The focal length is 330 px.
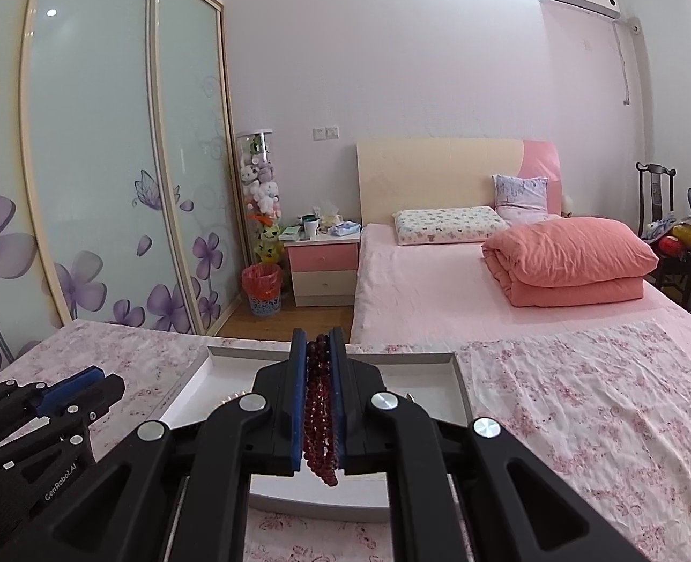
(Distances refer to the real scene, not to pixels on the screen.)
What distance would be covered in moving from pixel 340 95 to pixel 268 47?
64.1cm

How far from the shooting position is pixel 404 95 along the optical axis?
1.940 m

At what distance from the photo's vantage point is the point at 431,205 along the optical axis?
2.123m

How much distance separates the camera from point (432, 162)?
203.6cm

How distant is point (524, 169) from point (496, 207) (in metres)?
0.365

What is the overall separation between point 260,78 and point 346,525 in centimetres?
244.9

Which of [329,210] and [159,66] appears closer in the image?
[159,66]

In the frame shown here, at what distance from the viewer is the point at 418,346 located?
1.522 feet

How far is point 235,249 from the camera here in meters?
2.234

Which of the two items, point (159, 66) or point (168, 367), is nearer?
point (168, 367)

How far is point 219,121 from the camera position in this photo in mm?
1946

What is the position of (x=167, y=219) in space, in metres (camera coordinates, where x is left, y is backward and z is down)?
(0.892, -1.471, -0.299)

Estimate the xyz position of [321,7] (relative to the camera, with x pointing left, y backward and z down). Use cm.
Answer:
(12.1, -171.7, -189.4)

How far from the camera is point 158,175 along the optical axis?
4.503ft

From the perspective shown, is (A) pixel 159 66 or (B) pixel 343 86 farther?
(B) pixel 343 86

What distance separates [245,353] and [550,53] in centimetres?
273.6

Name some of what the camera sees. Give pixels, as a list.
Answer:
- dark red bead strand (320, 416)

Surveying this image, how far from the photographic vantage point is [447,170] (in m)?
2.038
